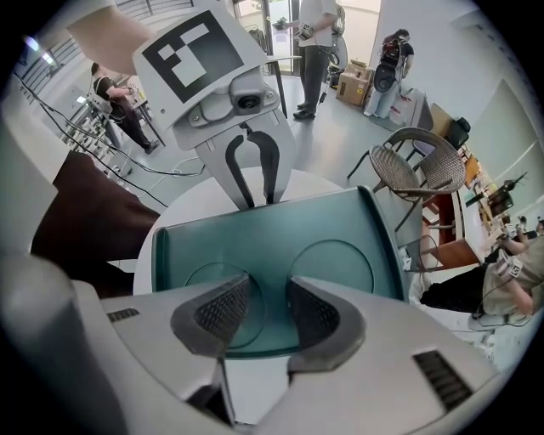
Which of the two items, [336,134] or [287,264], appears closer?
[287,264]

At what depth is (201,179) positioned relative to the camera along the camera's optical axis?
119.7cm

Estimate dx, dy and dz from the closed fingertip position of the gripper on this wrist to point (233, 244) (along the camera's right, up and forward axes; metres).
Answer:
(-0.032, 0.020, 0.027)

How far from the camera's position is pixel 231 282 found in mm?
95

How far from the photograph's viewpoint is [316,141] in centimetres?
127.3

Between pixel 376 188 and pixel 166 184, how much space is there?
190.5 centimetres

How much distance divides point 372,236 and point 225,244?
161 millimetres

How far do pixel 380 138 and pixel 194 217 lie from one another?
88.88 inches

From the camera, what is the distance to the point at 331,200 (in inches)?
5.27

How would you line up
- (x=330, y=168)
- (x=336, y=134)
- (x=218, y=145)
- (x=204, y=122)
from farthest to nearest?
(x=336, y=134) → (x=330, y=168) → (x=218, y=145) → (x=204, y=122)

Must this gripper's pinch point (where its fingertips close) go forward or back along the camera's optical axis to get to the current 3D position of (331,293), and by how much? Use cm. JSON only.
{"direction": "back", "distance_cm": 3.9}

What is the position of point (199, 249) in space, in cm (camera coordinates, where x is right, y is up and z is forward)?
(-7.7, -3.9, 12.8)

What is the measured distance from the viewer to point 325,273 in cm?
12.0

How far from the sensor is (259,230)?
0.437 ft

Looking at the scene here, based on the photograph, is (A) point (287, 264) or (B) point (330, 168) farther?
(B) point (330, 168)

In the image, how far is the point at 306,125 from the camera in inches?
55.87

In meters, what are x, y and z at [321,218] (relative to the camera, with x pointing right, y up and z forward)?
(0.057, -0.005, 0.135)

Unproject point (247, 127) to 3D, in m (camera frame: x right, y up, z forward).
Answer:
(-0.022, 0.088, 0.116)

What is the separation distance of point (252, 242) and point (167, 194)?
1536 mm

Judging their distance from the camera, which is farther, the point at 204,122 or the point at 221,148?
the point at 221,148

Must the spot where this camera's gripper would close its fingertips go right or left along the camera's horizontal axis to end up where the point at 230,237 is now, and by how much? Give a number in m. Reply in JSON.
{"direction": "left", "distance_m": 0.035}

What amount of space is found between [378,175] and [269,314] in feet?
2.586

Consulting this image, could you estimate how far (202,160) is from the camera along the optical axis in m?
0.117

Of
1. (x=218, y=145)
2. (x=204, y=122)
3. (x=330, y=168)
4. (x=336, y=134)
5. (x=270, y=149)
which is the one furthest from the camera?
(x=336, y=134)

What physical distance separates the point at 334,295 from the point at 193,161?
170.2cm

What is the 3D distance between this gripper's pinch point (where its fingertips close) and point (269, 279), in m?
0.023

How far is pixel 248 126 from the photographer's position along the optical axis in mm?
112
